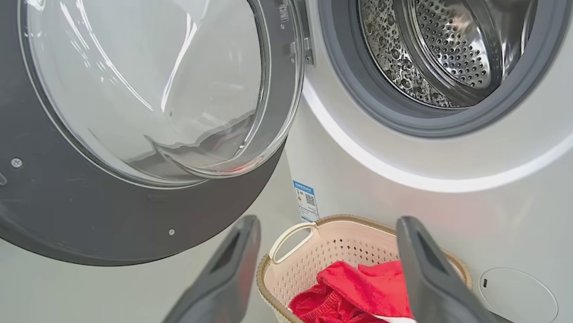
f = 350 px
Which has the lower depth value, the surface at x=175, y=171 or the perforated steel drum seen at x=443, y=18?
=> The surface at x=175, y=171.
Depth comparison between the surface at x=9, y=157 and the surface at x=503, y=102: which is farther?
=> The surface at x=503, y=102.
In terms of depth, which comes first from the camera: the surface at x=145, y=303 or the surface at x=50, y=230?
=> The surface at x=50, y=230.
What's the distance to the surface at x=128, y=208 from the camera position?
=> 0.358 m.
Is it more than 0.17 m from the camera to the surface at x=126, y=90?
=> Yep.
